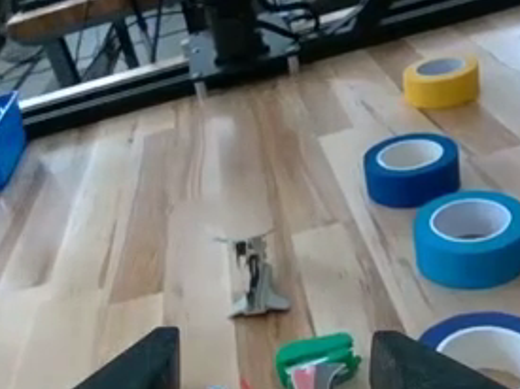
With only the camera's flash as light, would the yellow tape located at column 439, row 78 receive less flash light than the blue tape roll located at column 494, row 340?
yes
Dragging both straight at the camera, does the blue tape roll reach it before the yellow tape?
yes
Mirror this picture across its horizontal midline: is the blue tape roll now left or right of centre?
right
